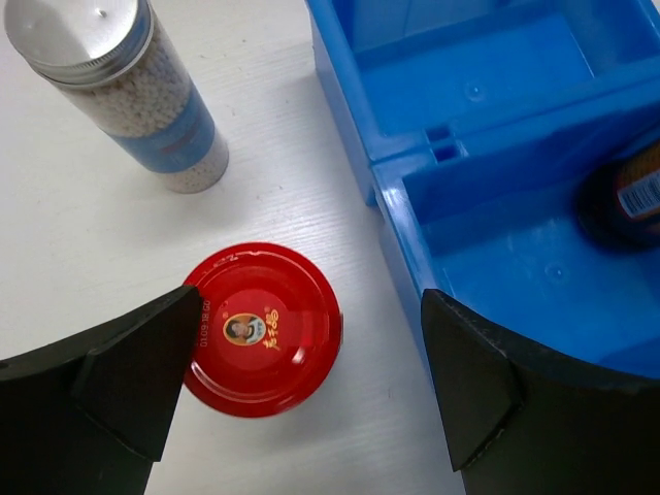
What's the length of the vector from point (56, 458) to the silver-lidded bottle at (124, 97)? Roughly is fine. about 0.16 meters
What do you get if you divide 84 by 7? Dividing 84 by 7 gives 12.
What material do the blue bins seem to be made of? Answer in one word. Plastic
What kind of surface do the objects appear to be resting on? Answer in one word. Table
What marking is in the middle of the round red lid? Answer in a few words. A small portrait with yellow characters
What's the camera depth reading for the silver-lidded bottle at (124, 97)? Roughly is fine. about 0.19 meters
